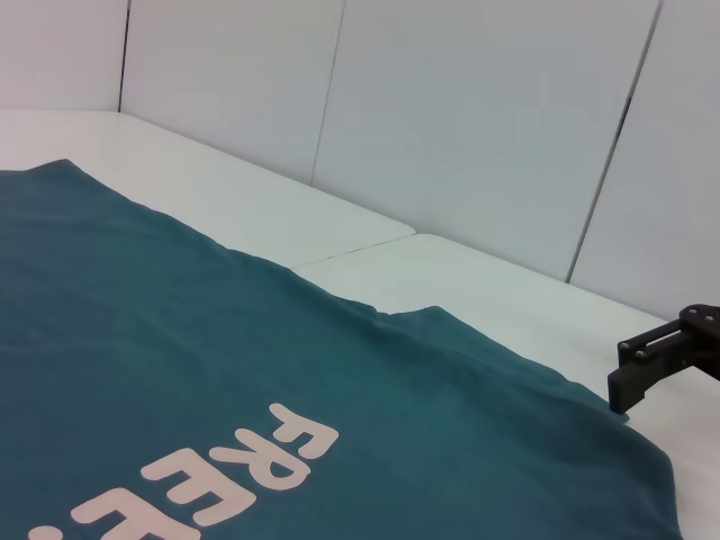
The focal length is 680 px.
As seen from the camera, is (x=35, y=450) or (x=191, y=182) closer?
(x=35, y=450)

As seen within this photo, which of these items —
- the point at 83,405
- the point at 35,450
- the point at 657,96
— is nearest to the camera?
the point at 35,450

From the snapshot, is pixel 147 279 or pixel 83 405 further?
pixel 147 279

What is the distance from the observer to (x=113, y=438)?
0.357 meters

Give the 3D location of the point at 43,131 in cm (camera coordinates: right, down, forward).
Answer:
(-41.4, -19.2, 92.6)

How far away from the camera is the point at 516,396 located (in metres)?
0.487

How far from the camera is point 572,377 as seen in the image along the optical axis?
0.563 m

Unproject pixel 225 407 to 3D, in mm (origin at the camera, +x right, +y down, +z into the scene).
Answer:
(-75, 79, 406)

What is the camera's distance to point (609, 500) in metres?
0.399

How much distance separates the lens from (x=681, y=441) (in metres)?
0.502

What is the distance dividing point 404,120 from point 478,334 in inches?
15.82

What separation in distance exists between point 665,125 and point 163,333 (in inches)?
22.25

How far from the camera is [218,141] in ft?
3.505

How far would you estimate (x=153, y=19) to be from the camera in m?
1.085

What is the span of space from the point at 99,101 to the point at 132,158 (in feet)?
0.908

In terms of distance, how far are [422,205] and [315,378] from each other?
48.6 cm

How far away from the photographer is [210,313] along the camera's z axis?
0.520 meters

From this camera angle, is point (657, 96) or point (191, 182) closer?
point (657, 96)

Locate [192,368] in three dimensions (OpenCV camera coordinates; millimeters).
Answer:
(-102, 60, 438)

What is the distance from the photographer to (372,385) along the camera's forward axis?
0.469 metres

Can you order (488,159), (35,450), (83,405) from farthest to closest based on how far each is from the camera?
(488,159)
(83,405)
(35,450)

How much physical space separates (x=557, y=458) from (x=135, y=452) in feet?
0.822

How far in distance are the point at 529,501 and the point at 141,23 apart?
3.237 ft
